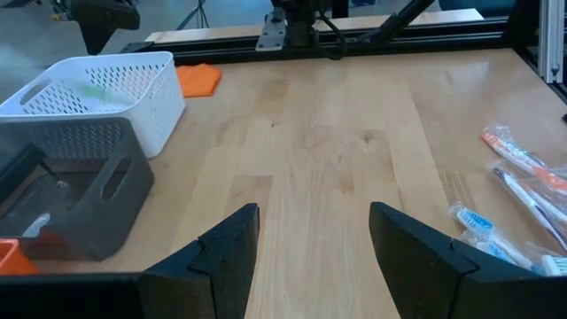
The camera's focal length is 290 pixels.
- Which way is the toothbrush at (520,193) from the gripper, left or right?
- right
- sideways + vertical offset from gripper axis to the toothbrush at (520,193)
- 22 cm to the right and 7 cm down
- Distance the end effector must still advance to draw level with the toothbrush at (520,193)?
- 15 cm
